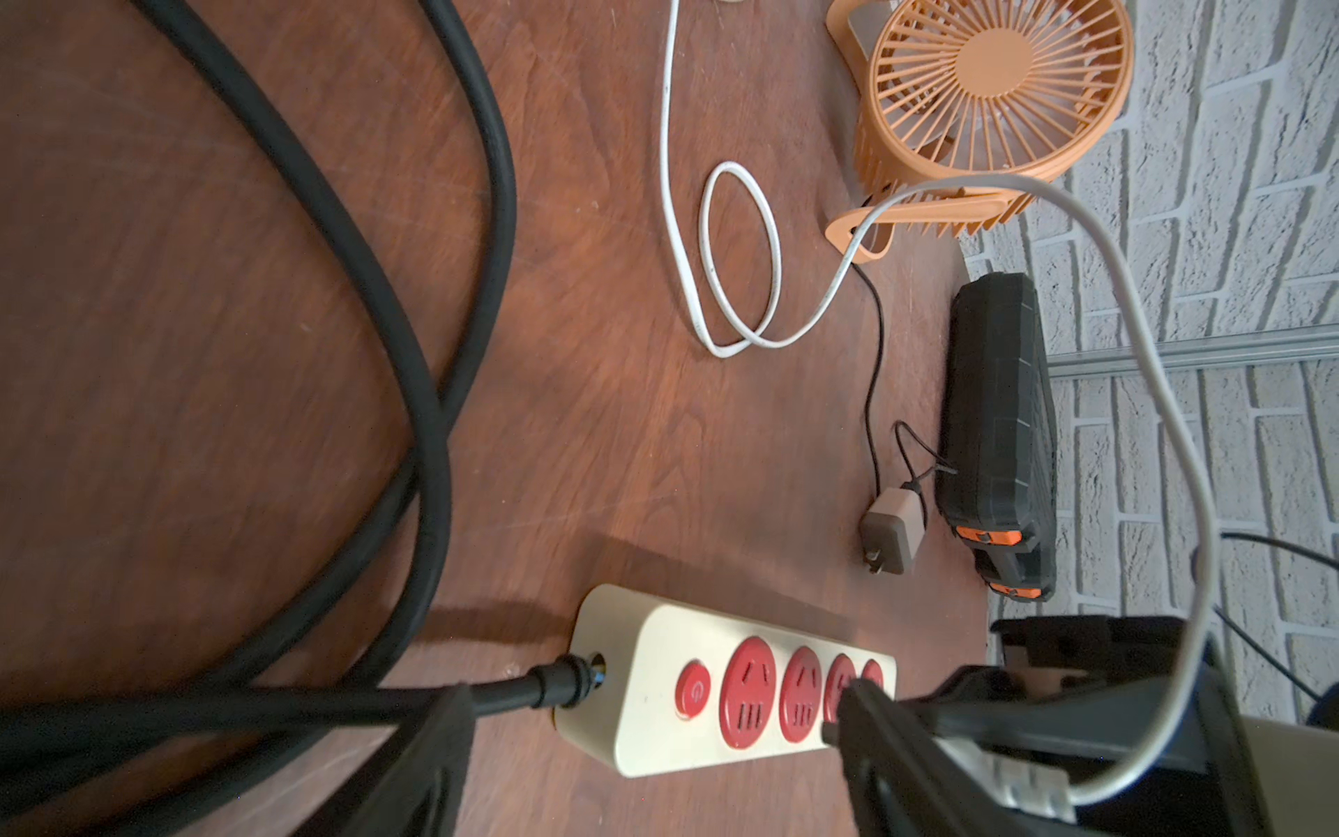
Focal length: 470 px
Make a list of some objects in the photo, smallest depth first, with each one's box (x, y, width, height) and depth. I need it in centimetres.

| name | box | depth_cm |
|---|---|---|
| thick black cable | [0, 674, 545, 83] | 7.6 |
| thick black cable | [0, 0, 516, 834] | 8.1 |
| thick black cable | [121, 0, 330, 834] | 8.1 |
| white power strip | [555, 585, 341, 192] | 14.2 |
| orange fan | [826, 0, 307, 262] | 25.6 |
| white power adapter | [859, 488, 66, 86] | 31.0 |
| black plastic case | [936, 273, 120, 328] | 44.9 |

